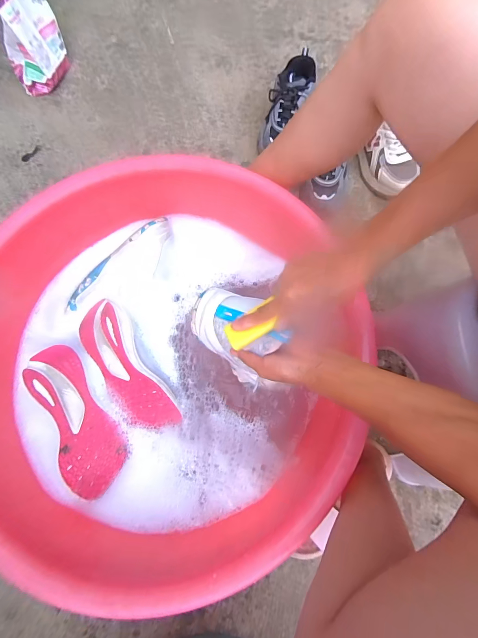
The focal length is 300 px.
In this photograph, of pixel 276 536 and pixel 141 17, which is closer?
pixel 276 536

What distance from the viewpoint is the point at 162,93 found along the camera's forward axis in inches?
34.71

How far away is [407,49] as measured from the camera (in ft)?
1.046

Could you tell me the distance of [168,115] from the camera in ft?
2.797

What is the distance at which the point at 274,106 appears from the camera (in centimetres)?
74.2

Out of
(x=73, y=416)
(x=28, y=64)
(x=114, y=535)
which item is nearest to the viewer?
(x=114, y=535)

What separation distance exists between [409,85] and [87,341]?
61.6 centimetres

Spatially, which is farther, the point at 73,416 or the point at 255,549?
the point at 73,416

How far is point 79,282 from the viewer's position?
62.5 cm

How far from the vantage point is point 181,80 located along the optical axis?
0.893 metres

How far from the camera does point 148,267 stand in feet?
2.000

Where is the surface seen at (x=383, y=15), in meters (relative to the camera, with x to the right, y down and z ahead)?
(0.156, -0.328, 0.326)

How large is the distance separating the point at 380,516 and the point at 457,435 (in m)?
0.166

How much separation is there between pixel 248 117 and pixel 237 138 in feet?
0.267

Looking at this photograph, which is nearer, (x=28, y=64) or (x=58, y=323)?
(x=58, y=323)

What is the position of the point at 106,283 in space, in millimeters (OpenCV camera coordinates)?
(-263, -71, 600)

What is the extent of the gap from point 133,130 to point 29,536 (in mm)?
929

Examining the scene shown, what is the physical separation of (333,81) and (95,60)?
2.970ft

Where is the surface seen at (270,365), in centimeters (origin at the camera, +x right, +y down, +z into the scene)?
(4.1, 6.0, 38.4)

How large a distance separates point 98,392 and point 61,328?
15.3 centimetres

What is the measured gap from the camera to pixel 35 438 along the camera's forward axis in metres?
0.555

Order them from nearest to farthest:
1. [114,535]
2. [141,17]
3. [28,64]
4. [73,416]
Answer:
[114,535] < [73,416] < [28,64] < [141,17]

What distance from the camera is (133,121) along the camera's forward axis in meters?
0.851
